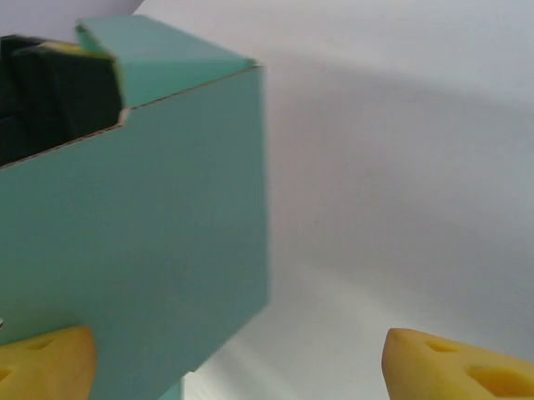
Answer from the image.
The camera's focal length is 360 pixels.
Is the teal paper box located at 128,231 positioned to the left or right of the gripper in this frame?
left

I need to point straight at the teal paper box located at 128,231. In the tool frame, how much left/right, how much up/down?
3.0 centimeters left; 2.6 centimeters up

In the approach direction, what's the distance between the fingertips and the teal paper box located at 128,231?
approx. 1.3 centimeters

